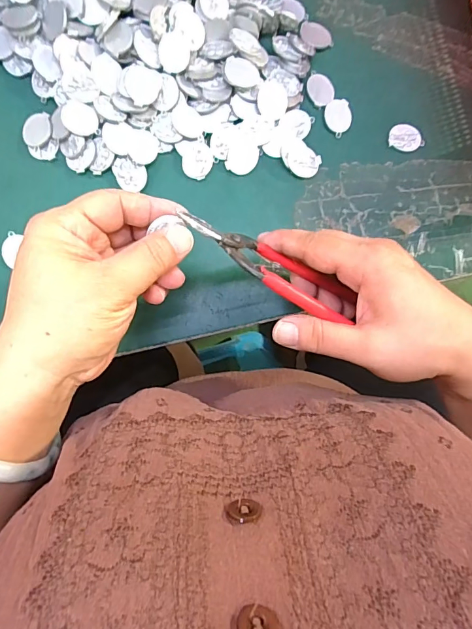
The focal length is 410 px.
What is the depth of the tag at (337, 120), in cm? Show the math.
Endpoints: (338, 99), (338, 137)
True size: about 2.9 cm
Size in pixels = 137 - 99 = 38 px
Distance from the camera = focal length * true size / size in pixels = 410 * 2.9 / 38 = 31.3 cm
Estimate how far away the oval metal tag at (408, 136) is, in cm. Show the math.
Endpoints: (387, 141), (424, 141)
True size: about 2.8 cm
Size in pixels = 424 - 387 = 37 px
Distance from the camera = focal length * true size / size in pixels = 410 * 2.8 / 37 = 31.0 cm
